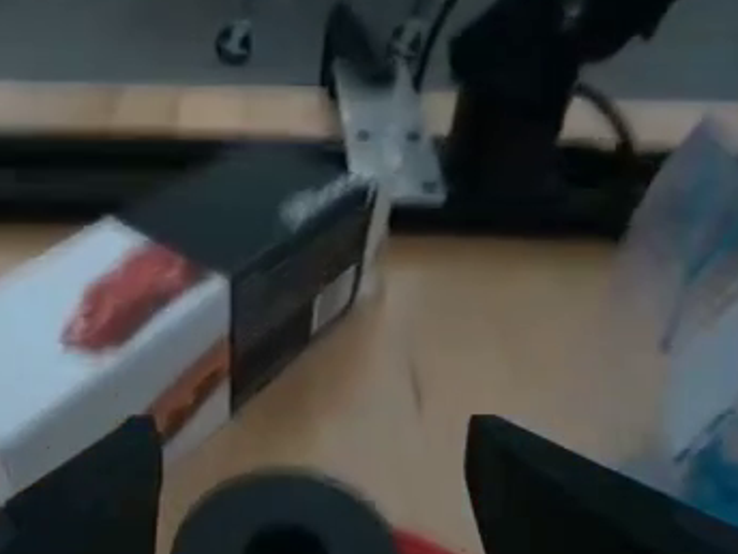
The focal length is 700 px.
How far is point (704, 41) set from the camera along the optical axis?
9.083ft

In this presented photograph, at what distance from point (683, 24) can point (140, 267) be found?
309.7 centimetres

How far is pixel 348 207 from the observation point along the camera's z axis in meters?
0.286

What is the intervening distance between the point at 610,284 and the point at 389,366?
135 mm

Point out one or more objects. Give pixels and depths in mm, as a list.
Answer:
- box (149, 321): 212 mm

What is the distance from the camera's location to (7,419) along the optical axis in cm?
17.5

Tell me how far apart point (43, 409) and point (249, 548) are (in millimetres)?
72

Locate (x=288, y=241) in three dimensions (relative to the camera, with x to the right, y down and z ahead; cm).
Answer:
(-3.1, -1.3, 25.8)

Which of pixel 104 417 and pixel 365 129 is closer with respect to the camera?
pixel 104 417

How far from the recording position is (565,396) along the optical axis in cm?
31.0

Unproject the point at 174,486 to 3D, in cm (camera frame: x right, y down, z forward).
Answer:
(-7.2, 7.8, 24.7)

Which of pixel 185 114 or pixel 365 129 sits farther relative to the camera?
pixel 185 114

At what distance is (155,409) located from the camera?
0.734 ft

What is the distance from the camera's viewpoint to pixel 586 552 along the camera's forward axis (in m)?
0.079

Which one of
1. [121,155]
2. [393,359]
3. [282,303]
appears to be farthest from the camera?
[121,155]

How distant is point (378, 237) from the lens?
1.120ft

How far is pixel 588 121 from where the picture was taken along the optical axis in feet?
1.623

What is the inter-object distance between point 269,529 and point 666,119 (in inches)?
17.15
